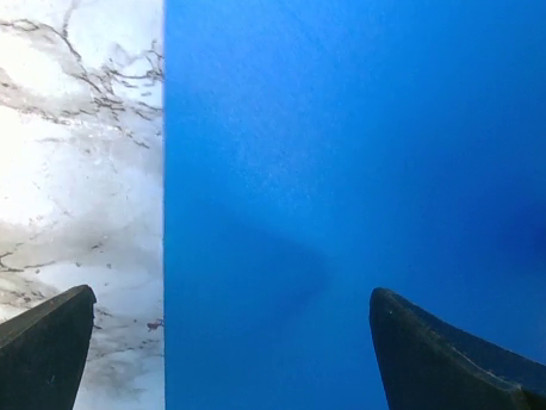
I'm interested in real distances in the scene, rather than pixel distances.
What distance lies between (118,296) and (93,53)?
0.393 feet

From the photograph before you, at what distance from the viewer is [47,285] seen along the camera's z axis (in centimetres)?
22.1

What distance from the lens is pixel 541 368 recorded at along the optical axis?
0.08 m

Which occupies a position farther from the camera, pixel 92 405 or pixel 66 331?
pixel 92 405

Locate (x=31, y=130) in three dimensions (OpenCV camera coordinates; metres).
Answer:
(-0.114, -0.035, 0.217)

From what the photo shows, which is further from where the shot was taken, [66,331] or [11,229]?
[11,229]

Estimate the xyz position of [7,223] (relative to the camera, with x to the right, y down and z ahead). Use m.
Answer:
(-0.126, 0.009, 0.215)

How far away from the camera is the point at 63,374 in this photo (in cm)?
12.0

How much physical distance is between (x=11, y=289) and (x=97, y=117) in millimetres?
93

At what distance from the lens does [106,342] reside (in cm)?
23.1

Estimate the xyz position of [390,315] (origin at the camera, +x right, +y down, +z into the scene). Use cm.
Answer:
(3.2, 3.1, 12.9)

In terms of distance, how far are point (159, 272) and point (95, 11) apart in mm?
131

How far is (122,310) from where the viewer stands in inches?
9.16

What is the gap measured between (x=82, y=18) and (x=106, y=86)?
0.03 meters

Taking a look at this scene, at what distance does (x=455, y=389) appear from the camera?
8.7 centimetres

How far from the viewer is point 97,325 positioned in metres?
0.23

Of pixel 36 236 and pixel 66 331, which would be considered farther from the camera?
pixel 36 236

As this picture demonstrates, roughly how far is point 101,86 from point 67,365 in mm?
148

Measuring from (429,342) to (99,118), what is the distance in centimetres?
18.8

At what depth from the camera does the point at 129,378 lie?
0.23m

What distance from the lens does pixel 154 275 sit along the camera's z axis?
0.779ft
